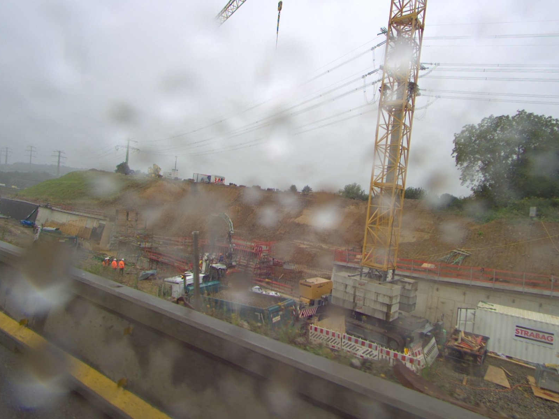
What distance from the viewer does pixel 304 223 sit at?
65.9 m

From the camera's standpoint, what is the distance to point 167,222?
2528mm

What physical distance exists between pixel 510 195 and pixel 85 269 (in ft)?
177

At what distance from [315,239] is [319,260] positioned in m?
10.4

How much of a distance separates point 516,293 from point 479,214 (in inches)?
795

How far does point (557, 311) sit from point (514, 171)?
33.1 meters

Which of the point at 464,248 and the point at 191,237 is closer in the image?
the point at 191,237

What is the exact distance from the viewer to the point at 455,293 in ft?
94.7

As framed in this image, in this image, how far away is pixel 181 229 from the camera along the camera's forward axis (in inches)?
103

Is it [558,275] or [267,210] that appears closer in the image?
[267,210]

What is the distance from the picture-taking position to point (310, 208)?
69.5 metres

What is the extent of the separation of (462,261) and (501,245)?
464 centimetres

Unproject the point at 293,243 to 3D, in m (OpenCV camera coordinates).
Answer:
(2.42, 5.72, 59.08)

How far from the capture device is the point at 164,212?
254 cm

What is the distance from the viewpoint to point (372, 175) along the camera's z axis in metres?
21.9

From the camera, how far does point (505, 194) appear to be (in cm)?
4726

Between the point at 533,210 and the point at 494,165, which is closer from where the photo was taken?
the point at 533,210

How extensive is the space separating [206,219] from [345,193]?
77.9 metres

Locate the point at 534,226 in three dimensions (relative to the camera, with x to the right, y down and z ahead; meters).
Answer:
(26.06, 1.66, 34.52)

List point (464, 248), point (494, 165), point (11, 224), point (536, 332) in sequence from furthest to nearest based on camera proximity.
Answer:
1. point (494, 165)
2. point (464, 248)
3. point (536, 332)
4. point (11, 224)

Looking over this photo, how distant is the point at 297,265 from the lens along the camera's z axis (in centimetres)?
5022

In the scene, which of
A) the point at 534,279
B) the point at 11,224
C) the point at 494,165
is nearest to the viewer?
the point at 11,224

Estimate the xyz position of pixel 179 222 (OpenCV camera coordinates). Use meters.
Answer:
(-0.75, 0.10, 2.63)
